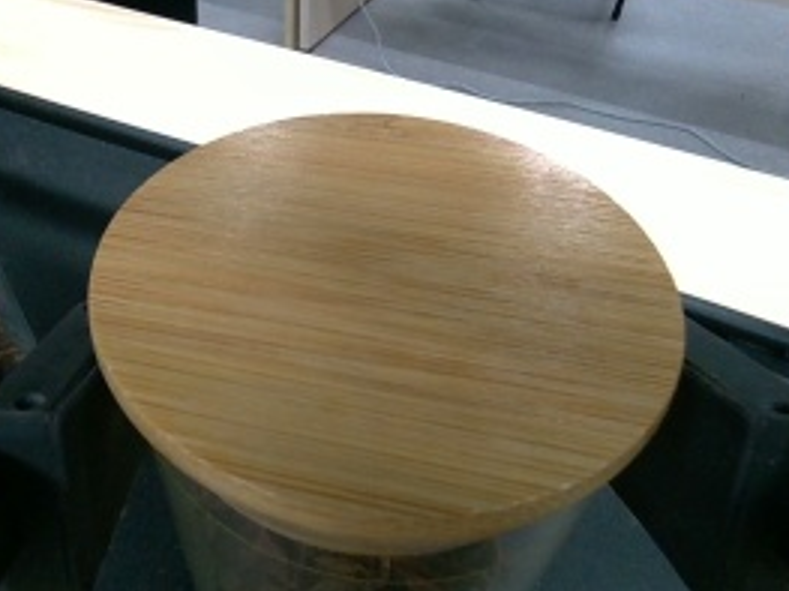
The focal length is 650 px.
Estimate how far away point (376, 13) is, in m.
1.868
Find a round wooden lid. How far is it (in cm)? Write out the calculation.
Position in the image: (388, 325)
Edges: (94, 334), (682, 334)
Apparent span = 682 - 94 = 588 px
Physical span ≈ 5.4 cm
Depth = focal length * physical span / apparent span = 650 * 5.4 / 588 = 6.0 cm
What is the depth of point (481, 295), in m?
0.063
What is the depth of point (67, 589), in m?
0.067
